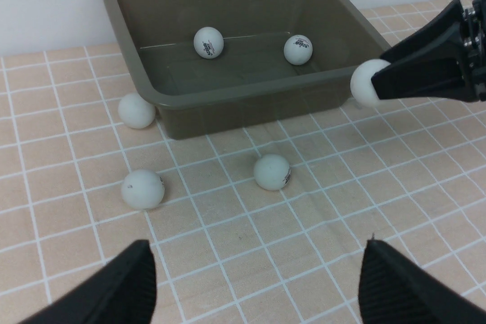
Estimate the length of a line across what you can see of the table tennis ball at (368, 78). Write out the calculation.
True span ≈ 3.8 cm
Endpoints: (362, 104), (373, 59)
Span in the image = sqrt((373 - 362)^2 + (104 - 59)^2) = 46 px
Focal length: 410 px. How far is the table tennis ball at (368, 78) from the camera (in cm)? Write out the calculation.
Distance from the camera = focal length * true span / span in the image = 410 * 3.8 / 46 = 33.9 cm
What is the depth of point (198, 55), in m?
0.558
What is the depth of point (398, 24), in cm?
72.0
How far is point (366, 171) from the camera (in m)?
0.490
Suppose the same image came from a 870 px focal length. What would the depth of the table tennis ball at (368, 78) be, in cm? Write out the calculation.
Distance from the camera = focal length * true span / span in the image = 870 * 3.8 / 46 = 71.9 cm
